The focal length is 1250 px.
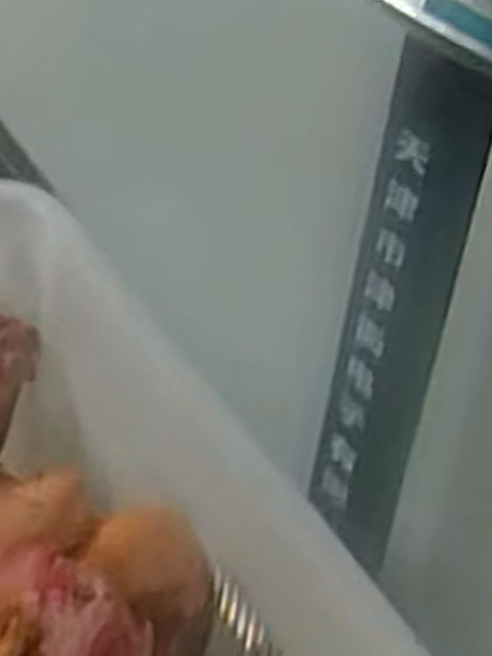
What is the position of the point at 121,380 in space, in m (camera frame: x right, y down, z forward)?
(-0.095, 0.039, 0.963)

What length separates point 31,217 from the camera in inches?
41.66

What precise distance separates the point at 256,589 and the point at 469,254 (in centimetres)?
25.8

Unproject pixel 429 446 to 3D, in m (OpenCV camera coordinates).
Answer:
(0.128, 0.081, 0.905)

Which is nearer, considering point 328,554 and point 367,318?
point 328,554

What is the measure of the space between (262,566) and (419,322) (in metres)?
0.19

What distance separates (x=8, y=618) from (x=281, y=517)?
0.724 feet

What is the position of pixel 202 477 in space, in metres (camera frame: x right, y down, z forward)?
(-0.031, 0.101, 0.889)

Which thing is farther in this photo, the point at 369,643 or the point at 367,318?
the point at 367,318

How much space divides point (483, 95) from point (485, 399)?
22.7 centimetres

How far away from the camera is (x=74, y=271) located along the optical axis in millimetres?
1001

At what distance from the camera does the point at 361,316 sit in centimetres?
89.5

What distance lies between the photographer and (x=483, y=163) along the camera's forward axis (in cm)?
77.7

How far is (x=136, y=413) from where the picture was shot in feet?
3.11

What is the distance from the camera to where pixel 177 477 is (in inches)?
35.63

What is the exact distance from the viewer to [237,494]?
2.818 ft

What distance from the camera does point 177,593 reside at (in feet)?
2.73

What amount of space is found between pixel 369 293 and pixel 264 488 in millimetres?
153

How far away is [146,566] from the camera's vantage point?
0.83m

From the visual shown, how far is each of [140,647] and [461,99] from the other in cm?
37.3
